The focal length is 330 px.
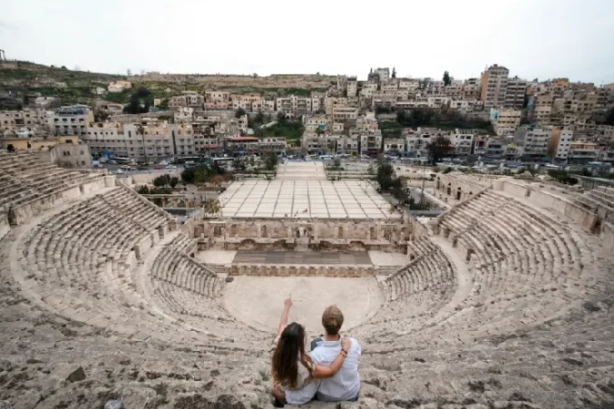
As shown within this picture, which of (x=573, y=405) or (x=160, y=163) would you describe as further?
(x=160, y=163)

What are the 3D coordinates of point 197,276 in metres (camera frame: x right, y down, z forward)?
(-5.54, 3.61, 16.82)

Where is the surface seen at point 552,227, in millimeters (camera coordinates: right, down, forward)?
(10033, 920, 13828)

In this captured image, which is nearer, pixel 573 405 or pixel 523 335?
pixel 573 405

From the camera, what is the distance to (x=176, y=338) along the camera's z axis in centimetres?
717

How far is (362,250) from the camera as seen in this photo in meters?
22.8

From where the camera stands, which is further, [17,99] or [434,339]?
[17,99]

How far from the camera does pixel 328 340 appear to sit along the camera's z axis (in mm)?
3654

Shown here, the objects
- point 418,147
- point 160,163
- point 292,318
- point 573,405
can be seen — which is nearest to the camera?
point 573,405

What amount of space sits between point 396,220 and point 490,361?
1838cm

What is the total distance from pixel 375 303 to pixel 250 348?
10049 millimetres

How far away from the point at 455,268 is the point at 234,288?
10.7 meters

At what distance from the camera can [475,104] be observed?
74.3m

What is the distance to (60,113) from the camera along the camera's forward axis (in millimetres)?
48124

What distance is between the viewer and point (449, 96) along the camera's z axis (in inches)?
3152

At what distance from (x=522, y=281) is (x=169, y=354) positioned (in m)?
10.9

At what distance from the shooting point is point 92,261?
1226cm

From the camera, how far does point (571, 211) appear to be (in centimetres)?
1448

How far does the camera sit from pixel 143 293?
1195cm

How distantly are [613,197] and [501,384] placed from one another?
45.3 feet

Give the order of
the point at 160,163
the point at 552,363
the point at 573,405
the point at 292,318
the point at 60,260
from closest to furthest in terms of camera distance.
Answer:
the point at 573,405 < the point at 552,363 < the point at 60,260 < the point at 292,318 < the point at 160,163

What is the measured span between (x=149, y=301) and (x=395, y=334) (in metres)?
7.81

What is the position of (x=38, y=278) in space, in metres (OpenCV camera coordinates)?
(-7.28, 2.01, 8.97)
